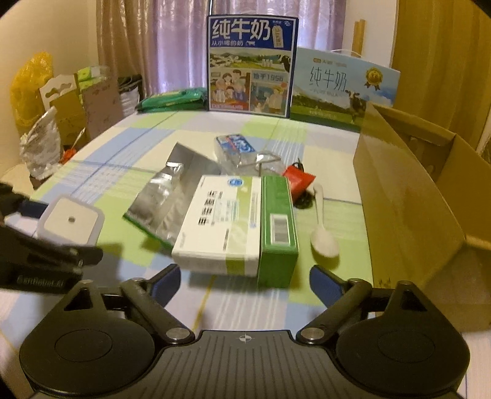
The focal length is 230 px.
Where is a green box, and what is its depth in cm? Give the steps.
Pixel: (278, 230)
Opposite edges: (260, 231), (296, 232)
Span in pixels = sqrt((296 - 260)^2 + (232 - 231)^2) = 36 px
Physical span: about 3.0 cm
Depth = focal length * physical span / span in pixels = 230 * 3.0 / 36 = 19.2 cm
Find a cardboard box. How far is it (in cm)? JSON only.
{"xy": [425, 186], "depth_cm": 13.6}
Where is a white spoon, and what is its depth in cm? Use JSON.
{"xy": [324, 244], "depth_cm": 24.6}
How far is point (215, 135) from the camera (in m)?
0.467
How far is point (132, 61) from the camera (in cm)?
132.4
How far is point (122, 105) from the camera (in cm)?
122.1
